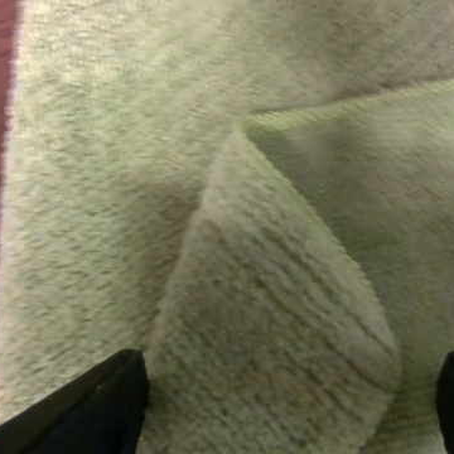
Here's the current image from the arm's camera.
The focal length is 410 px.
1. What is the remaining forward travel for the fingers to reach the cloth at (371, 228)?
0.033m
2. In the gripper's frame, where vertically is the cloth compared with the gripper's line of pointing?
0.021m up
3. The gripper must shift which way to line up with the cloth, left or right?
right
